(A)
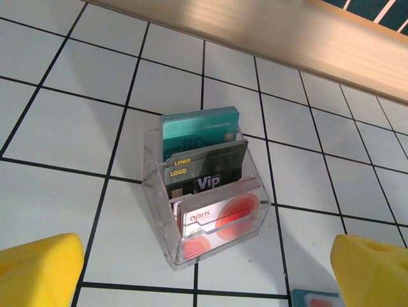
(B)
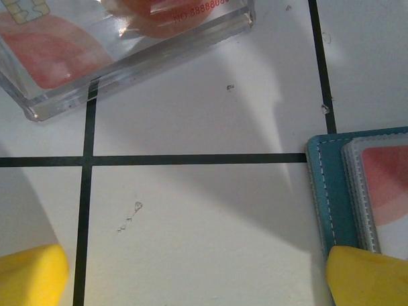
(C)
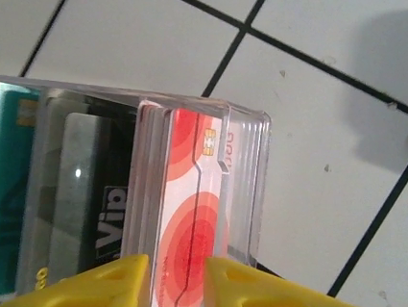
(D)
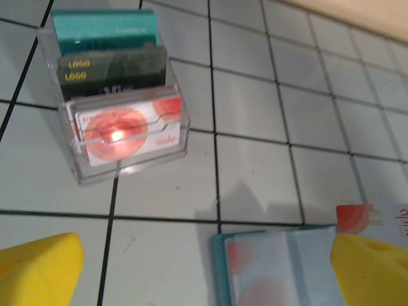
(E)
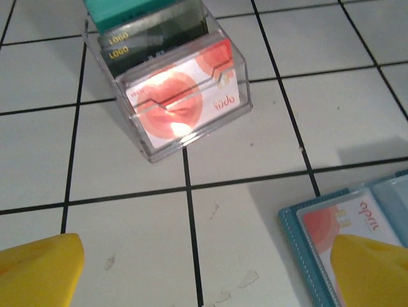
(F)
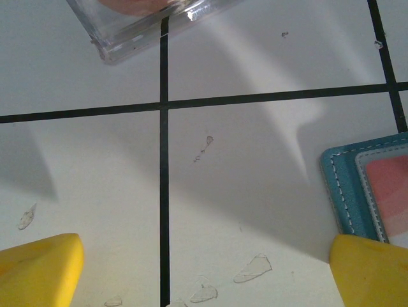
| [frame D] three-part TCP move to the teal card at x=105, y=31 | Left by 0.08m, up by 0.07m and forward by 0.17m. |
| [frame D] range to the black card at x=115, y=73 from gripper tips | 0.17m. |
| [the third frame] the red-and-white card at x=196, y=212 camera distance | 0.15m. |
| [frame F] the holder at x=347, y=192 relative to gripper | Right by 0.05m, up by 0.02m and forward by 0.01m. |
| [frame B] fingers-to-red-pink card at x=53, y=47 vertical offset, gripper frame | Up by 0.07m. |
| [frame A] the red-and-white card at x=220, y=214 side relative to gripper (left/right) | Right. |
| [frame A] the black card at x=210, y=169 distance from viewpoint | 0.24m. |
